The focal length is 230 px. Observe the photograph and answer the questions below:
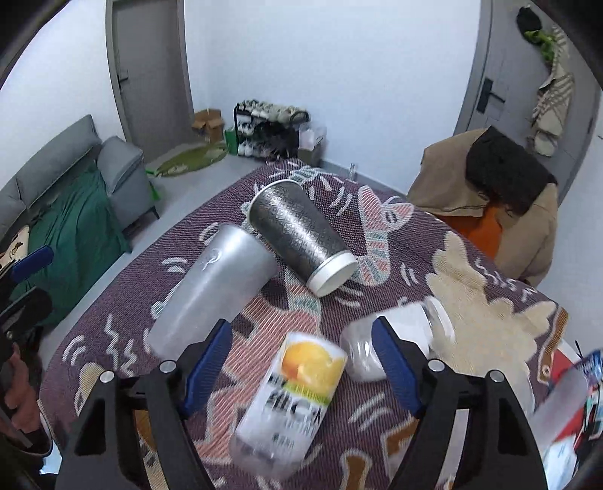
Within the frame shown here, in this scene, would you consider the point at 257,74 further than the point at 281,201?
Yes

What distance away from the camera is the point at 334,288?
263 mm

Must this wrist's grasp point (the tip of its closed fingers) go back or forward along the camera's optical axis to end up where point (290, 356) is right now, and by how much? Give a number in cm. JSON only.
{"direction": "forward", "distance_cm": 4.7}

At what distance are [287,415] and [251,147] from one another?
6.720 feet

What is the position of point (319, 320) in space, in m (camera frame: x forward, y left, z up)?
(0.256, -0.021, -0.071)

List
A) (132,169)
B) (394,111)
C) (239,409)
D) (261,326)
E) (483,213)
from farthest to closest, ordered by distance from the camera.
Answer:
1. (394,111)
2. (132,169)
3. (483,213)
4. (261,326)
5. (239,409)

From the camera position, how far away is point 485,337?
0.756 feet

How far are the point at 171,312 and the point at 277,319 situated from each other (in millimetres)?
117

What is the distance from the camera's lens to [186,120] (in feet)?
6.672

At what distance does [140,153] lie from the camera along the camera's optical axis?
3.439 feet

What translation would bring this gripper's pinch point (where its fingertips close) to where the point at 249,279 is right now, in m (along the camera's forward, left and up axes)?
(0.097, 0.052, 0.016)

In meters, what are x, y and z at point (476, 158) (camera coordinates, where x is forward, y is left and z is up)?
(0.549, -0.585, 0.334)

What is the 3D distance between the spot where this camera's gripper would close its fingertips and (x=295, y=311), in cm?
13.6

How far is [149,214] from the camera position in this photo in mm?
1470

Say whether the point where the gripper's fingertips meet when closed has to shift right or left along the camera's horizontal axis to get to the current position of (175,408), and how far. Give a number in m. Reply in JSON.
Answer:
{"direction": "left", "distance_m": 0.039}

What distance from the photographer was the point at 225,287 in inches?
8.44

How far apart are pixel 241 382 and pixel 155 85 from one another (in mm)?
2588

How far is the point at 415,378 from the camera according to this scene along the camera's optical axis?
0.216ft

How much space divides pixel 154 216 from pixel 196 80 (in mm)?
1567

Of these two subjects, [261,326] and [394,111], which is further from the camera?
[394,111]

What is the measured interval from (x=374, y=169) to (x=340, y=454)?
1722 mm

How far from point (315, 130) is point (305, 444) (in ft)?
5.905

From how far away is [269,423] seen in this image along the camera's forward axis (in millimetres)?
138

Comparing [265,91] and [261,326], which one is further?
[265,91]

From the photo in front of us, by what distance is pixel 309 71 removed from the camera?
1266 mm

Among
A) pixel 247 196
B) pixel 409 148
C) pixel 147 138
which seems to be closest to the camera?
pixel 247 196

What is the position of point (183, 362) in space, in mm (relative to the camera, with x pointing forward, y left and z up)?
(75, 46, -40)
